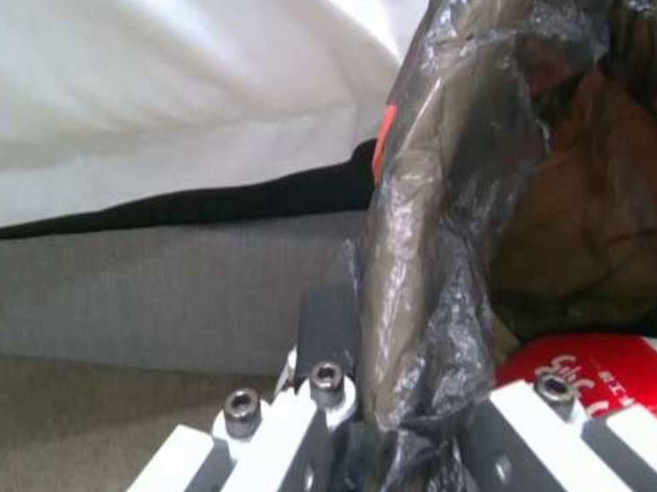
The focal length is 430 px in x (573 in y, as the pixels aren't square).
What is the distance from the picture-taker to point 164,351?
1.672 feet

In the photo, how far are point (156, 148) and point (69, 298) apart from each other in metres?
0.236

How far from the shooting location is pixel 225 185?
1.095ft

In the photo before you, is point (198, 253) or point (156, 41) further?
point (198, 253)

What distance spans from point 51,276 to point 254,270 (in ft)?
0.670

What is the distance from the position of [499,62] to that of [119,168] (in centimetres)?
26.4

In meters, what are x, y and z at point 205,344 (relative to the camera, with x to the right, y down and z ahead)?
(-0.143, 0.086, 0.506)

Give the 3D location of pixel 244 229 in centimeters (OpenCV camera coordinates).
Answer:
(-8.3, -1.2, 43.2)

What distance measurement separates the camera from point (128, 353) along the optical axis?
508 mm

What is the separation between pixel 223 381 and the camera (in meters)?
0.536

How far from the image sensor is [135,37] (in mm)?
251

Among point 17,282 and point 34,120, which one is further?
point 17,282

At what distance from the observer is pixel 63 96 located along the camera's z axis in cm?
25.6

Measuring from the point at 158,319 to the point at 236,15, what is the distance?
0.302 m

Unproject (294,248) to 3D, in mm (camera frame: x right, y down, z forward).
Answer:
(-35, 2, 448)

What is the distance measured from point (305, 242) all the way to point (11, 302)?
313 millimetres

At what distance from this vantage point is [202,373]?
53.8 centimetres

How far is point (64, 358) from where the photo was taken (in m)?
0.508

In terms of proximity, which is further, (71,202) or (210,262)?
(210,262)

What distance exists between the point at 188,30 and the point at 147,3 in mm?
24

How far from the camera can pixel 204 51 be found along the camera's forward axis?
0.878ft
